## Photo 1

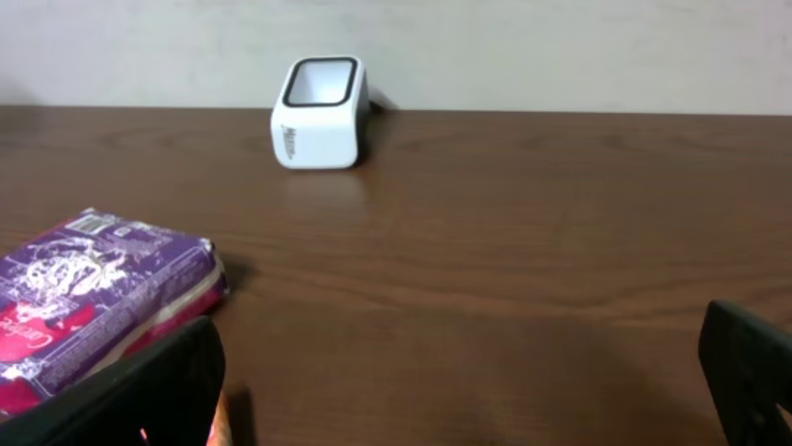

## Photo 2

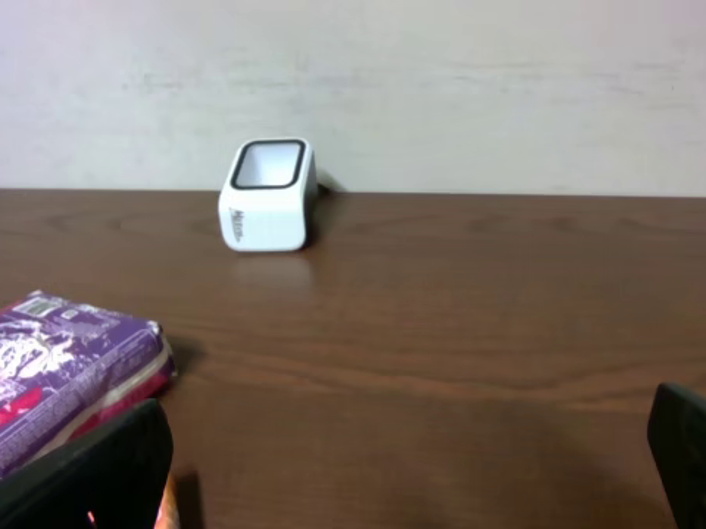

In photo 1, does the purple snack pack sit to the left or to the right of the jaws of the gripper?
left
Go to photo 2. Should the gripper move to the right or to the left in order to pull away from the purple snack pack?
right
